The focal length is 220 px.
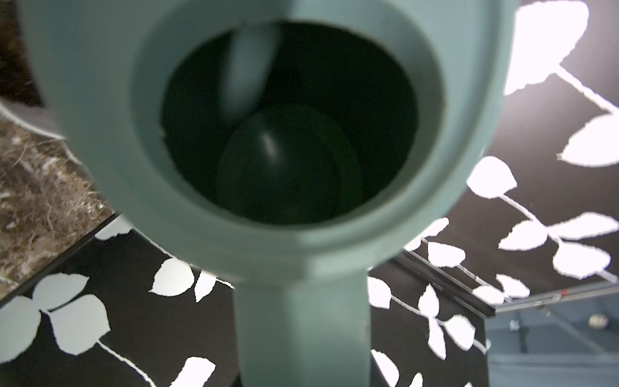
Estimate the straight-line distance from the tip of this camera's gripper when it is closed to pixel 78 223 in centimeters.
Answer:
45.9

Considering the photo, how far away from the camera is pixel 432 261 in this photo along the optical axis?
0.647 metres

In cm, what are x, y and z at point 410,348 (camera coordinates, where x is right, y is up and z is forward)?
(25.9, -34.8, 54.0)

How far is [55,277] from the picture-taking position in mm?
405

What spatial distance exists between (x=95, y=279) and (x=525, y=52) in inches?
31.51

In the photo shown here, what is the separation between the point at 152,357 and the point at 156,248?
0.196 metres

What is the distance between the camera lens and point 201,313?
1.472 ft

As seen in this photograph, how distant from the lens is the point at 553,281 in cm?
51.4

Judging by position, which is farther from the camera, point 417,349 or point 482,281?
point 482,281

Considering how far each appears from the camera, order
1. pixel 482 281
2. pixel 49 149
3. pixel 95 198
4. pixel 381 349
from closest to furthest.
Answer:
pixel 381 349, pixel 49 149, pixel 95 198, pixel 482 281

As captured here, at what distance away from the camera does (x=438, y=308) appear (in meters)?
0.628

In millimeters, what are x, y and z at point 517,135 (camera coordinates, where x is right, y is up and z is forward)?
(355, 99, 364)

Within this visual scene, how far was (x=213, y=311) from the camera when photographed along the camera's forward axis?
0.457 m

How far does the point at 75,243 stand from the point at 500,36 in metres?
0.555

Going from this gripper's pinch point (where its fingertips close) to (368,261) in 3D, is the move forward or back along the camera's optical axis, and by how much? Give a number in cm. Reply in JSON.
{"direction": "back", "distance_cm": 5.2}

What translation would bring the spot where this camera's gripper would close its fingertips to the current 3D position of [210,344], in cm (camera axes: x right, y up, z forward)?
(-19.0, -21.6, 33.2)

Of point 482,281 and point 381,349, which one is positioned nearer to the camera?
point 381,349

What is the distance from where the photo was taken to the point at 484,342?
619mm

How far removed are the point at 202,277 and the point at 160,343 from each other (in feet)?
0.413

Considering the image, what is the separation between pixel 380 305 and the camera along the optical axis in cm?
57.5

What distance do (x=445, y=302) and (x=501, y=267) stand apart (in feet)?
0.584

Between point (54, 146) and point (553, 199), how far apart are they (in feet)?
2.594

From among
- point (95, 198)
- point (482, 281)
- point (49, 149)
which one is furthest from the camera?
point (482, 281)

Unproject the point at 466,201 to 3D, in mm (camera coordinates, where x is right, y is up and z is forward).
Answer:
(354, -4, 479)

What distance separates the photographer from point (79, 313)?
39.1 cm

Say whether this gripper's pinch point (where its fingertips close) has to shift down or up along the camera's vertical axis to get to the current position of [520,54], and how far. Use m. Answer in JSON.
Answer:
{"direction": "up", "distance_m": 0.241}

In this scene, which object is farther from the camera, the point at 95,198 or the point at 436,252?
the point at 436,252
